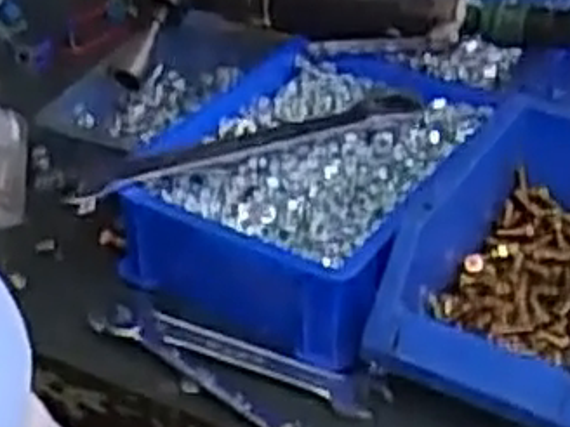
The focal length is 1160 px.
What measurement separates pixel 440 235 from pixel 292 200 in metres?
0.081

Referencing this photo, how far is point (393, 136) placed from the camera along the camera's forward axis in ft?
2.118

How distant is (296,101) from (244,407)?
21.6cm

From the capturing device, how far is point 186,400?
1.801 ft

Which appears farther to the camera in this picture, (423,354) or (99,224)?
(99,224)

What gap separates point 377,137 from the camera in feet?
2.111

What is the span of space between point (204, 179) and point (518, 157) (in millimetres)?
168

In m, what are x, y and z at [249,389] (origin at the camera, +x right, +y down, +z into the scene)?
(-0.017, 0.084, 0.558)

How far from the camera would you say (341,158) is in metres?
0.641

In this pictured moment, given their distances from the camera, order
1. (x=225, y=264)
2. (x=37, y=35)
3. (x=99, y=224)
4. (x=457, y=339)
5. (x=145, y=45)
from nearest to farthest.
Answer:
(x=457, y=339) → (x=225, y=264) → (x=99, y=224) → (x=145, y=45) → (x=37, y=35)

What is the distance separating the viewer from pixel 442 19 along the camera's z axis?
0.648 meters

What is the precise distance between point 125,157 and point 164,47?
128 millimetres

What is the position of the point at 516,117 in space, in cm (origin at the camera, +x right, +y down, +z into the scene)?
(12.3, -5.1, 61.3)

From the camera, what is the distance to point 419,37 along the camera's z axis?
25.86 inches

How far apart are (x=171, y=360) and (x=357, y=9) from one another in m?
0.244

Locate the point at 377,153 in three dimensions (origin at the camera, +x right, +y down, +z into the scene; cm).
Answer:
(5.2, -3.3, 64.5)

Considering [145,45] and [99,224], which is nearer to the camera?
[99,224]

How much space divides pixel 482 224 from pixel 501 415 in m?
0.131

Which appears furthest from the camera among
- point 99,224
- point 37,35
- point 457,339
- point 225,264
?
point 37,35

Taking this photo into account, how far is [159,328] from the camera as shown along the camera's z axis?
585 mm

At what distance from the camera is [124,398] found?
543mm

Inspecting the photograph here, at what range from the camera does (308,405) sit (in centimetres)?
54.8

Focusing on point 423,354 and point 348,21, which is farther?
point 348,21
